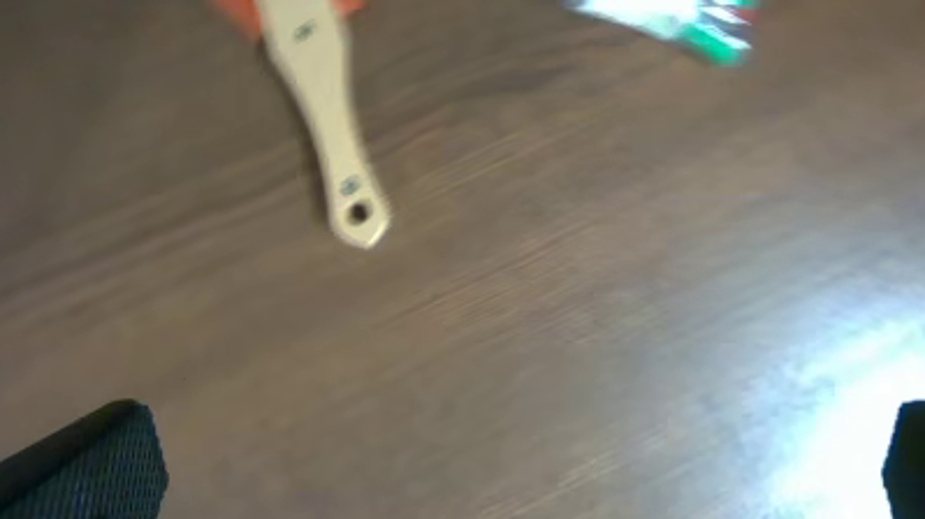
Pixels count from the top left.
Straight-line range from the fingertips to the wooden tool handle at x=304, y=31: 29.5 cm.
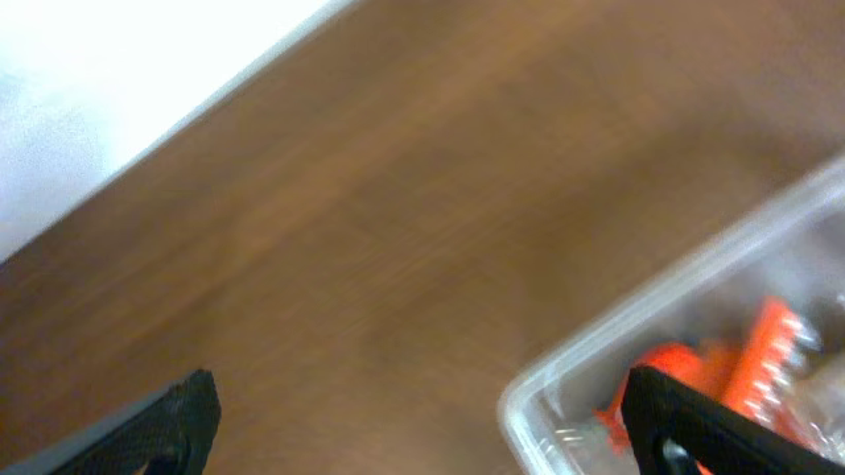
Straight-line range from the fingertips to the container at x=775, y=256: 31.2 cm.
